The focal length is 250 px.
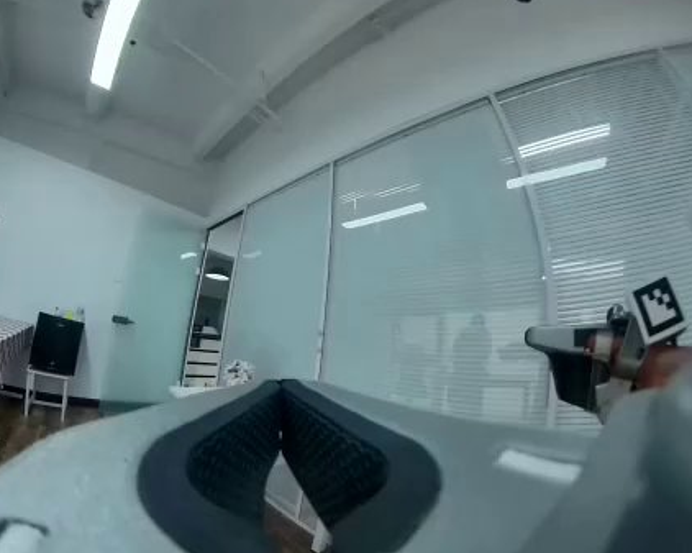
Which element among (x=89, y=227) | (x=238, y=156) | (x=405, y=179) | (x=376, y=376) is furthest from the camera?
(x=238, y=156)

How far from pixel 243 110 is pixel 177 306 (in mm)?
2379

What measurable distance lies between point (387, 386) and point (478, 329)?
48.3 cm

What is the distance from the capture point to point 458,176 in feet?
4.001

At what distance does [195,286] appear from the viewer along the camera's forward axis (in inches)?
104.56

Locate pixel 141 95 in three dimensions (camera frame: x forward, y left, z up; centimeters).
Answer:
(176.4, 219.5, 209.4)

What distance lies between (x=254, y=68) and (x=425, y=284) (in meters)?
2.501

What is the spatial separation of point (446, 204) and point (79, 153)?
11.504 feet

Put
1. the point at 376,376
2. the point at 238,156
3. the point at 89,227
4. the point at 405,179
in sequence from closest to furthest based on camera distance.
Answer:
the point at 376,376
the point at 405,179
the point at 89,227
the point at 238,156

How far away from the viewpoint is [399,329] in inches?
48.23

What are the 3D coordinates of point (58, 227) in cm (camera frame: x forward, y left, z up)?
(136.2, 276.2, 45.8)

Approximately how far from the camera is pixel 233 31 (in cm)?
143.4

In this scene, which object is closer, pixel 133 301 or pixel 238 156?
pixel 133 301

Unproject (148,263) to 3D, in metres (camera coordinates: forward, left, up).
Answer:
(2.175, 2.163, 0.124)

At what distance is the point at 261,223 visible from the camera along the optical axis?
2.096 meters

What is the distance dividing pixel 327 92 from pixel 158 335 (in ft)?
10.262

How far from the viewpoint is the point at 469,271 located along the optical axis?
1106 millimetres

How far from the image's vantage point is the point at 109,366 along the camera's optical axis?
172.8 cm

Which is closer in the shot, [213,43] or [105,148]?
[213,43]

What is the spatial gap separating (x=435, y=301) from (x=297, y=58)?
87.55 inches

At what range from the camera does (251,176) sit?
2438mm

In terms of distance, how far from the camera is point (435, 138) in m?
1.334

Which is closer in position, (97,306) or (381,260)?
(381,260)
